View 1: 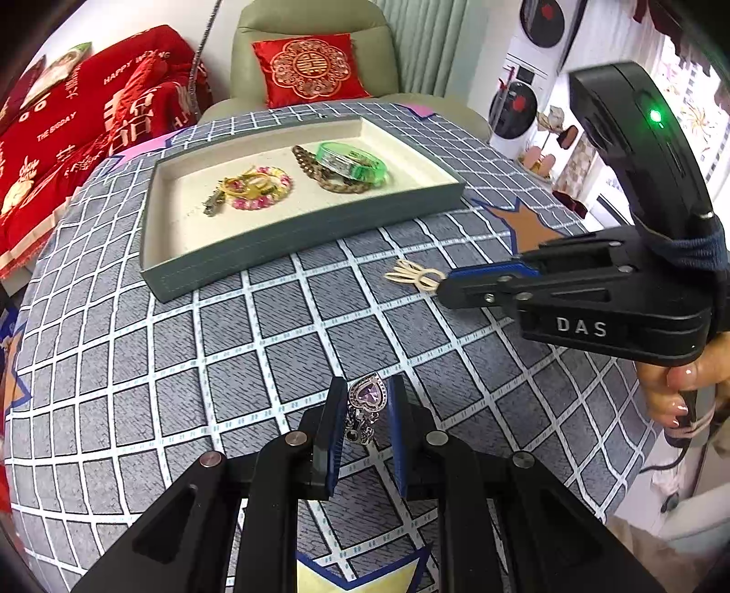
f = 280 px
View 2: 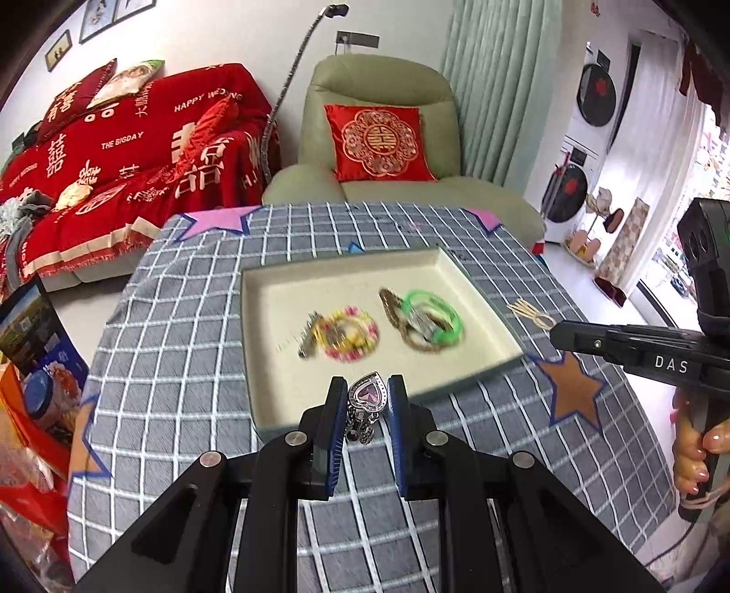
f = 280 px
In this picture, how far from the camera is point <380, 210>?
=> 551 millimeters
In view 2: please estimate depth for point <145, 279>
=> 325 millimeters
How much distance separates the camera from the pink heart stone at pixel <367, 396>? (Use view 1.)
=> 128 millimeters
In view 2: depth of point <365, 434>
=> 123 millimeters
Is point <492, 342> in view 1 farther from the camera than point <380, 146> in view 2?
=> no
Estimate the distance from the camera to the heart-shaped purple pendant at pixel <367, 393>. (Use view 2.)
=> 127 millimeters
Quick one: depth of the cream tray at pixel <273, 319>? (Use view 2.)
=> 310 millimeters
